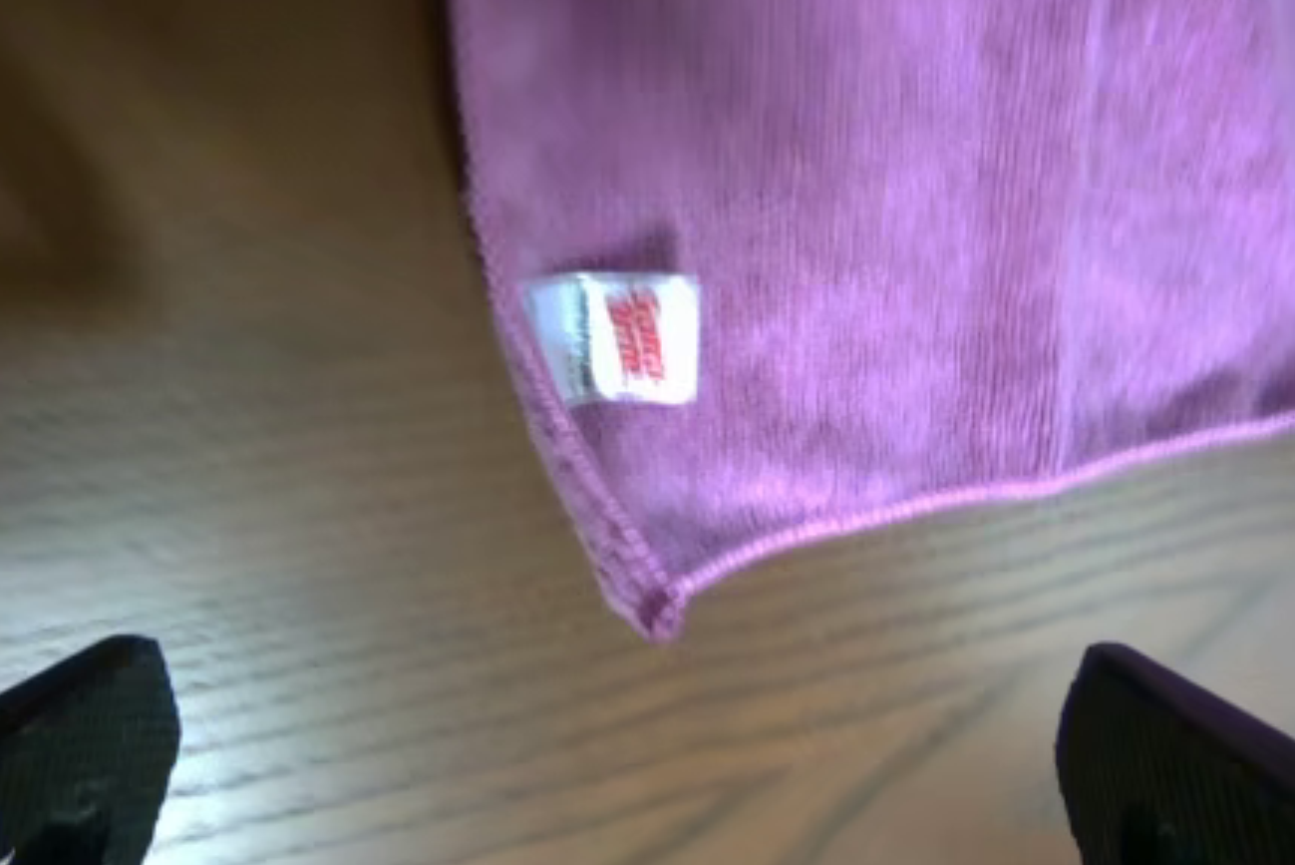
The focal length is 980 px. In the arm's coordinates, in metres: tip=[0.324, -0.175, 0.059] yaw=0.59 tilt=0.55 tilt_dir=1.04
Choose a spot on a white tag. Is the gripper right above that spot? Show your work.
White tag: pixel (617, 318)
Going straight down, the gripper lands at: (390, 472)
Error right in the image ≈ 0.039 m
Error up in the image ≈ 0.022 m
Image right, in the arm's axes = (cos(yaw), sin(yaw)) = (cos(0.59), sin(0.59)) = (0.831, 0.556)
Image up, in the arm's axes = (-sin(yaw), cos(yaw)) = (-0.556, 0.831)
Move = error right × image right + error up × image up = 0.039 × (0.831, 0.556) + 0.022 × (-0.556, 0.831) = (0.020, 0.040) m
Goal = tip + move = (0.324, -0.175) + (0.020, 0.040) = (0.344, -0.135) m
Length of the move = √(0.020² + 0.040²) = 0.045 m
Lined up (within 0.02 m)? 0.045 ≥ 0.02, so no
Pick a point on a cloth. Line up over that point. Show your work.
Cloth: pixel (991, 76)
Going straight down, the gripper lands at: (390, 472)
Error right in the image ≈ 0.121 m
Error up in the image ≈ 0.064 m
Image right, in the arm's axes = (cos(yaw), sin(yaw)) = (cos(0.59), sin(0.59)) = (0.831, 0.556)
Image up, in the arm's axes = (-sin(yaw), cos(yaw)) = (-0.556, 0.831)
Move = error right × image right + error up × image up = 0.121 × (0.831, 0.556) + 0.064 × (-0.556, 0.831) = (0.065, 0.120) m
Goal = tip + move = (0.324, -0.175) + (0.065, 0.120) = (0.389, -0.055) m
Length of the move = √(0.065² + 0.120²) = 0.136 m
Lined up before the move (within 0.02 m)? 0.136 ≥ 0.02, so no
